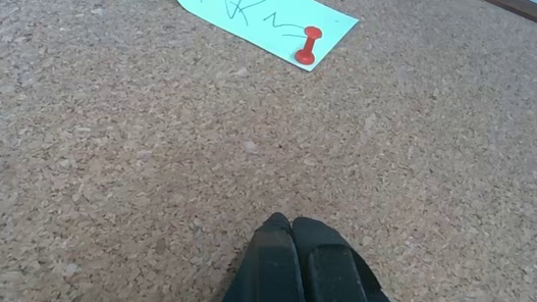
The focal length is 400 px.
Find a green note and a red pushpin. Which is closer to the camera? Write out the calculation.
Green note: at (259, 11), depth ≈ 17.1 cm
Red pushpin: at (309, 42), depth ≈ 15.0 cm
Depths: 15.0 < 17.1
Closer to the camera: red pushpin
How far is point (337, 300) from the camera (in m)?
0.07
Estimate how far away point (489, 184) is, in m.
0.13
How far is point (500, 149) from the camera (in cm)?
14.5
